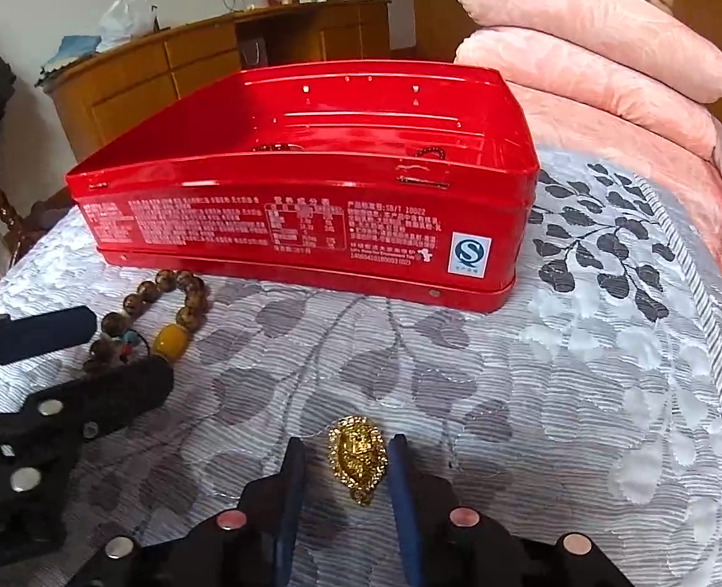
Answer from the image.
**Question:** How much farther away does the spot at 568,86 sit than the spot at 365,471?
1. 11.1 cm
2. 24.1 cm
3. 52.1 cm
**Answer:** 3

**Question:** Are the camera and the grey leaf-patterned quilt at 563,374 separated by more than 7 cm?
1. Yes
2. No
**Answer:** 1

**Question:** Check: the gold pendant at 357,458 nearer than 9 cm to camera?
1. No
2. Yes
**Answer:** 1

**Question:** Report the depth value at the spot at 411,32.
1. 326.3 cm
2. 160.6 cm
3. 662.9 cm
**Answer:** 1

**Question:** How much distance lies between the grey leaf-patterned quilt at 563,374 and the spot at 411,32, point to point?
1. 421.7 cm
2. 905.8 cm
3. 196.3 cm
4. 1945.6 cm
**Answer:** 1

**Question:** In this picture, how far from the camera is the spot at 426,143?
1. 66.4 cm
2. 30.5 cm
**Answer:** 2

